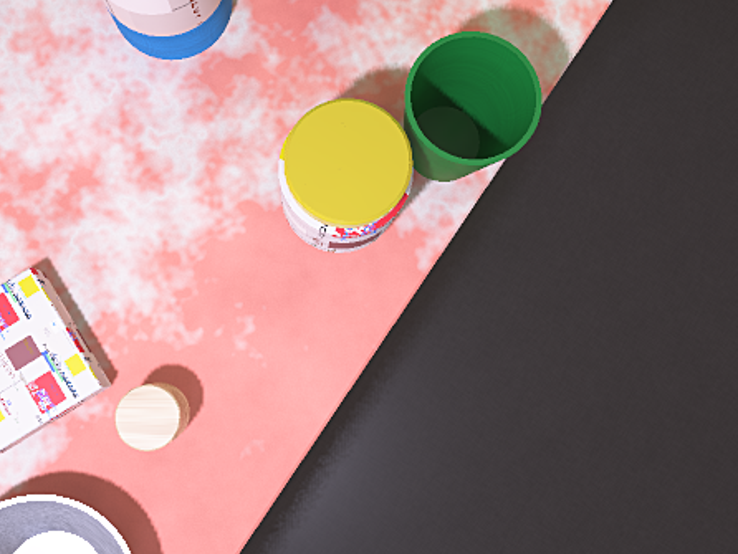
> Which is the more distant of the jar at (345, 174) and the cup at (469, 105)? Answer in a sentence.
I'd go with the cup.
> The spot at (384, 242) and the spot at (340, 151): which of them is farther from the lens? Answer in a sentence.
The spot at (384, 242) sits farther back.
> Is the box at (14, 361) at a shallower depth than the spot at (717, 247)? Write 1 for yes and 0 for no.
1
